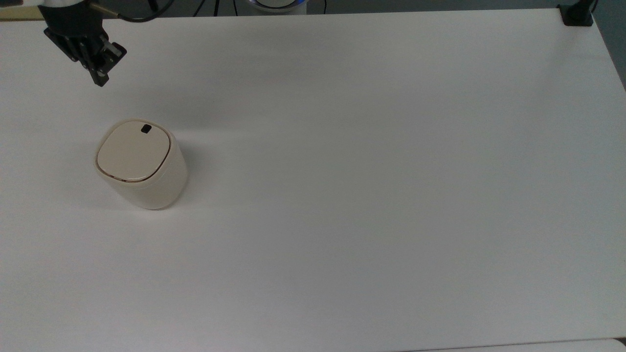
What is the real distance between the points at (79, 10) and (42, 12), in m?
0.047
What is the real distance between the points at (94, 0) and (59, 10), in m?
0.046
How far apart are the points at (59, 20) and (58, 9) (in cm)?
1.5
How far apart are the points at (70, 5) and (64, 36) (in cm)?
4.6
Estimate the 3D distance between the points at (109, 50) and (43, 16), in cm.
8.7
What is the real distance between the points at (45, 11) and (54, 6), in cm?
2.6
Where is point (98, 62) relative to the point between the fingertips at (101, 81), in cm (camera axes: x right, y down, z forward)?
1.7, -2.0, -4.5
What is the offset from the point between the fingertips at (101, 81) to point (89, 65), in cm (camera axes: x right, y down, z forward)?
0.5, -1.4, -5.0
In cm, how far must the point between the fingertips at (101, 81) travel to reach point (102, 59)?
5.4
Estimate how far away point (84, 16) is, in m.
0.575
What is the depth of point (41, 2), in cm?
53.5
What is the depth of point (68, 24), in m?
0.572
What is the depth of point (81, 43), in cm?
61.9
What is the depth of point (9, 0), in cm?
52.3
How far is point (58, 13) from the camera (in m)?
0.557
